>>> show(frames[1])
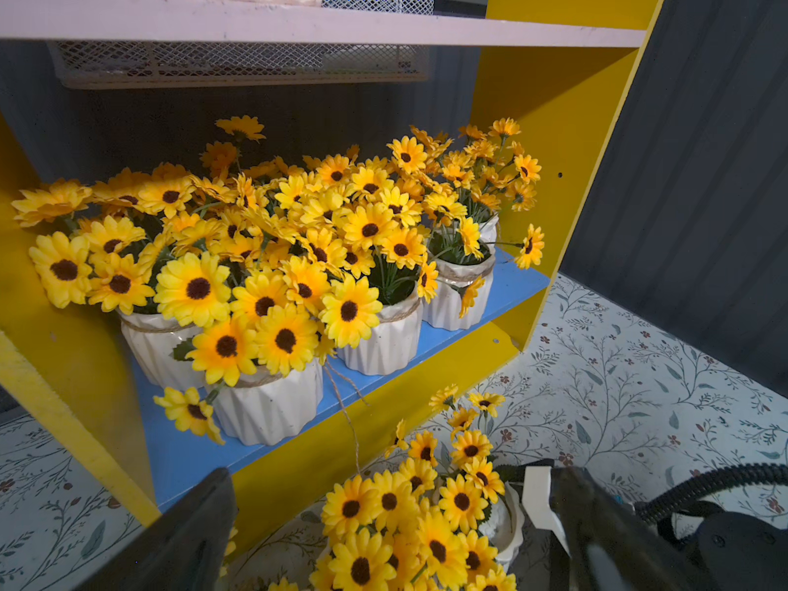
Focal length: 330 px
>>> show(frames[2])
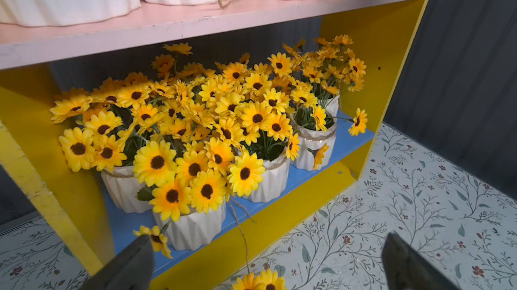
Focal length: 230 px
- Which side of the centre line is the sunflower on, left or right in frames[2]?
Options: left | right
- left
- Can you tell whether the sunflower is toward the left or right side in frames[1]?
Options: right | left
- left
